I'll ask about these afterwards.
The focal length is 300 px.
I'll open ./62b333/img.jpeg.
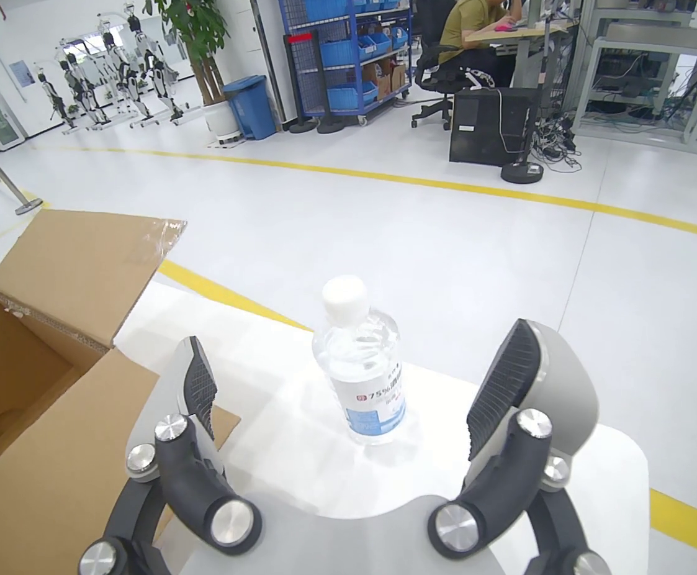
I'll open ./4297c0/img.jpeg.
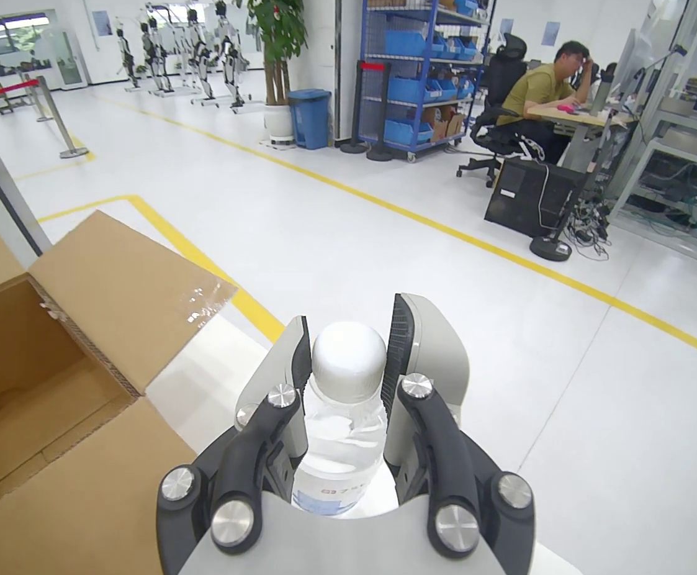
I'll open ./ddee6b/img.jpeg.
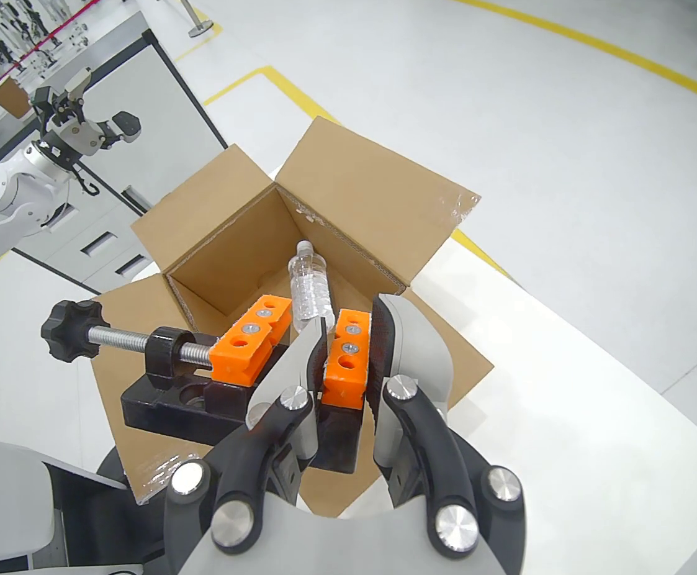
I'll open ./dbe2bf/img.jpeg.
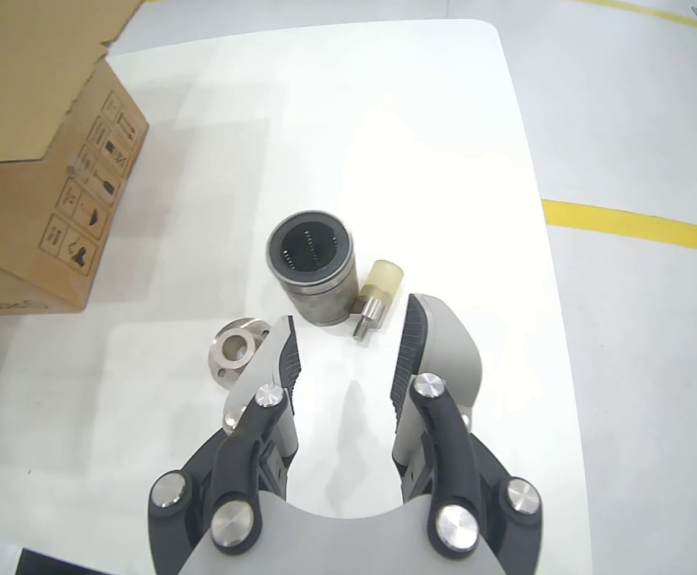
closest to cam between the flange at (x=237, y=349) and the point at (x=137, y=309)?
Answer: flange at (x=237, y=349)
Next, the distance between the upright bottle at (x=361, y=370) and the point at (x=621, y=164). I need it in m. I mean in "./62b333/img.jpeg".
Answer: 2.8
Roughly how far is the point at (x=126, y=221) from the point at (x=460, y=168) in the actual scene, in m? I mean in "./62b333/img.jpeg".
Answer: 2.4
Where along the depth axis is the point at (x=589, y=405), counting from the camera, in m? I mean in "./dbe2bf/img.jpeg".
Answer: 0.7
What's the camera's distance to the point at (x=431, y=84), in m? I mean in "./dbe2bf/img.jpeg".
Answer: 0.3
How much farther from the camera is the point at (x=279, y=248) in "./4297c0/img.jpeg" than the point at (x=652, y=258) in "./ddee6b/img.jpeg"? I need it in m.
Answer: 0.9
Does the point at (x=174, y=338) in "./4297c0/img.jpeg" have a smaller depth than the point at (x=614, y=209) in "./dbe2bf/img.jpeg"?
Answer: yes
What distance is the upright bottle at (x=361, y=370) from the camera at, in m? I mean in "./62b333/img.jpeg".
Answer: 0.2
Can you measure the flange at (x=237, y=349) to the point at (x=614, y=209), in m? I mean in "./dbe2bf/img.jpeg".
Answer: 1.2
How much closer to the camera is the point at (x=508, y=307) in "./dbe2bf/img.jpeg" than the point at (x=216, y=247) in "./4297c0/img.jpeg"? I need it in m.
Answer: 1.7
